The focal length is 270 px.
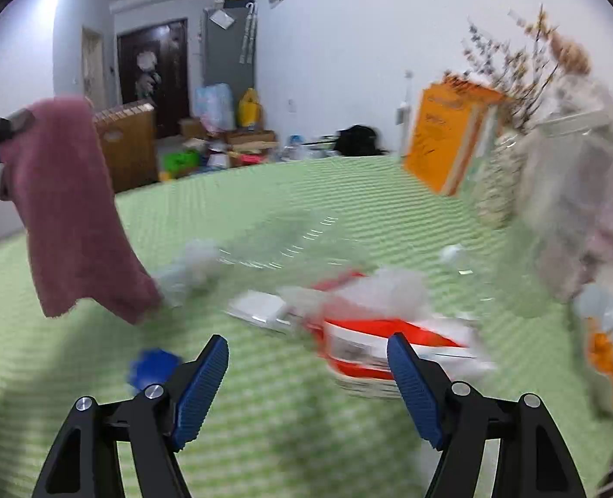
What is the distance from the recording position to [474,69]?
0.354 metres

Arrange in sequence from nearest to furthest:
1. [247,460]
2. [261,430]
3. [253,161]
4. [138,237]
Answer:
[247,460] < [261,430] < [138,237] < [253,161]

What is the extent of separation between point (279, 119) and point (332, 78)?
3.026 feet

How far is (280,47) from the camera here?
154.5 cm

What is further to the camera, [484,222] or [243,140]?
[243,140]

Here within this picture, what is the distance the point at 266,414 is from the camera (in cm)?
17.5

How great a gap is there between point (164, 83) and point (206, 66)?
185.0 centimetres

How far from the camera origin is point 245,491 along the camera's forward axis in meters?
0.123

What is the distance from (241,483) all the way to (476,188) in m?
0.582

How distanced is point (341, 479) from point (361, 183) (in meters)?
0.483

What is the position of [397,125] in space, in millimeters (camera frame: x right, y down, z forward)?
(291, -405, 767)

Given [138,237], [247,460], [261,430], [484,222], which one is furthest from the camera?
[484,222]

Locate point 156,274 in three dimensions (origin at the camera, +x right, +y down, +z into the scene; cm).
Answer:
(-18.5, 2.8, 29.2)

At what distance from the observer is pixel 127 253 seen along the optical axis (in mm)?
186

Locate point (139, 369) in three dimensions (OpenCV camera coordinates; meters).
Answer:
(-0.144, 0.100, 0.178)

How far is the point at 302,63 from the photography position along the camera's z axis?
1.294 m

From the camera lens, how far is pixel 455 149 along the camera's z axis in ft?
1.455

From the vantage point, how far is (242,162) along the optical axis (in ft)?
5.431

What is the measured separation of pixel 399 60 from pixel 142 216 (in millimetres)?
828

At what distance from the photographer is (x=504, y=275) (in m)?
0.267

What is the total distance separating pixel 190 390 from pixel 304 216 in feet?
1.132

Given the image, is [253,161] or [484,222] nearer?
[484,222]

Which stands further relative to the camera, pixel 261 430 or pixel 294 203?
pixel 294 203
